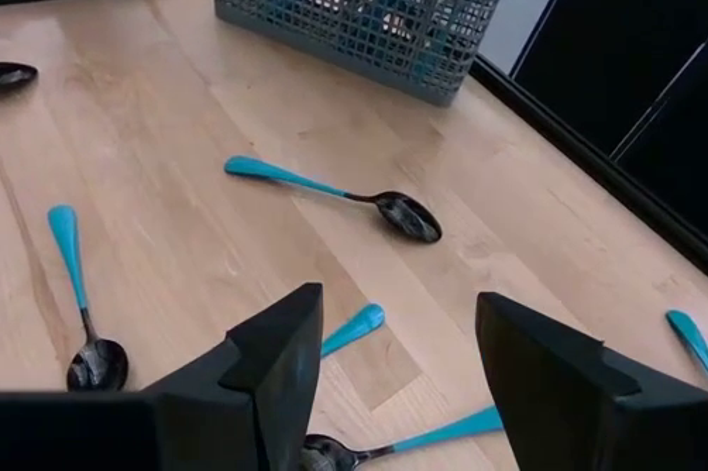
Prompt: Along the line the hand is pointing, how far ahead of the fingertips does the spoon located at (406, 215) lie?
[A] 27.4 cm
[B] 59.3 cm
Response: A

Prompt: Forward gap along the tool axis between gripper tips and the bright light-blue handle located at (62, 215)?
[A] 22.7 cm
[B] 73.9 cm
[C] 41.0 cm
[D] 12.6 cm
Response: A

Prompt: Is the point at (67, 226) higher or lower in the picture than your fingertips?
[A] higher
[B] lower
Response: A

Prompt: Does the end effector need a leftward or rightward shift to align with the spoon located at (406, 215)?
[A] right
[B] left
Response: A

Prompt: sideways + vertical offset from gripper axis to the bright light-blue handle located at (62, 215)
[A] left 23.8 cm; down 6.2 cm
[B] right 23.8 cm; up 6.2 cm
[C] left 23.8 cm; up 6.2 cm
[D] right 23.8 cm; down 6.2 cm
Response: A

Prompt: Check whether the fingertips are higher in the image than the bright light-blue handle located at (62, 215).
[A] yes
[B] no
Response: B

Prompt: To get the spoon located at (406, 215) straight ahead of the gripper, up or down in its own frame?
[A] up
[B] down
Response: B

